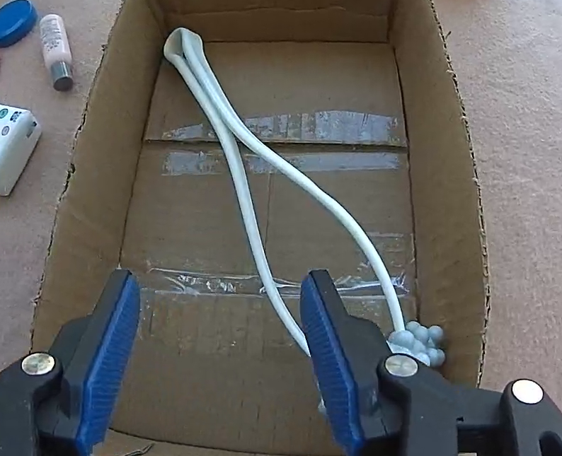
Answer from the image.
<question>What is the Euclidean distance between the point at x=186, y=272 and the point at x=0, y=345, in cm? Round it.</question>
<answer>12 centimeters</answer>
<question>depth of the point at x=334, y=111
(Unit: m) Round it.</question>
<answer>0.25 meters</answer>
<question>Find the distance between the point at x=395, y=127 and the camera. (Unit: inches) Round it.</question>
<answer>9 inches</answer>
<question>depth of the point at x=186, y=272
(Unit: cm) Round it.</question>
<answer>22 centimeters</answer>
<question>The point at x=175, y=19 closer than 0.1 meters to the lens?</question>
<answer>No</answer>
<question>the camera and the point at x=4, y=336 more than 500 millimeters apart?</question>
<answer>No</answer>
